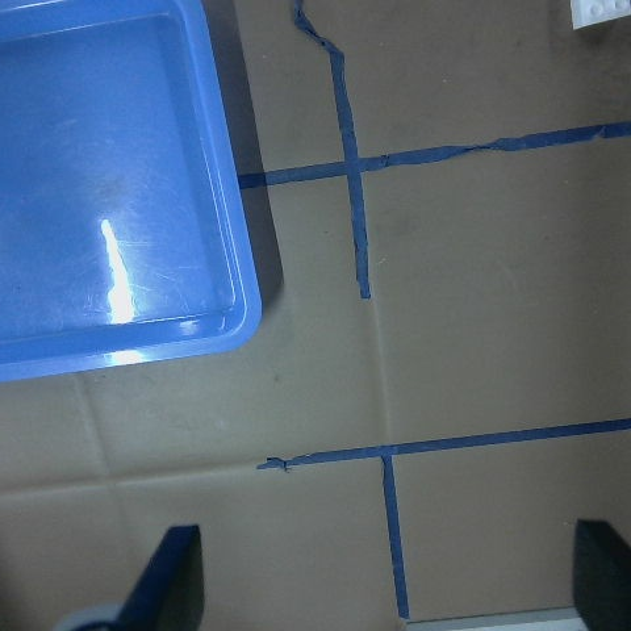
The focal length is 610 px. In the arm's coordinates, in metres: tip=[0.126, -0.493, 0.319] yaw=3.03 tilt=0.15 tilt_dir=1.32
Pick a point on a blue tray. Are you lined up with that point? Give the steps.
Blue tray: pixel (83, 239)
Going straight down, the gripper lands at: (363, 280)
Gap right in the image ≈ -0.213 m
Gap up in the image ≈ 0.036 m
Image right, in the arm's axes = (cos(yaw), sin(yaw)) = (cos(3.03), sin(3.03)) = (-0.994, 0.111)
Image up, in the arm's axes = (-sin(yaw), cos(yaw)) = (-0.111, -0.994)
Move = gap right × image right + gap up × image up = -0.213 × (-0.994, 0.111) + 0.036 × (-0.111, -0.994) = (0.208, -0.059) m
New position = tip + move = (0.126, -0.493) + (0.208, -0.059) = (0.334, -0.552) m
Distance to move = √(0.208² + (-0.059)²) = 0.216 m
Lined up (within 0.02 m)? 0.216 ≥ 0.02, so no
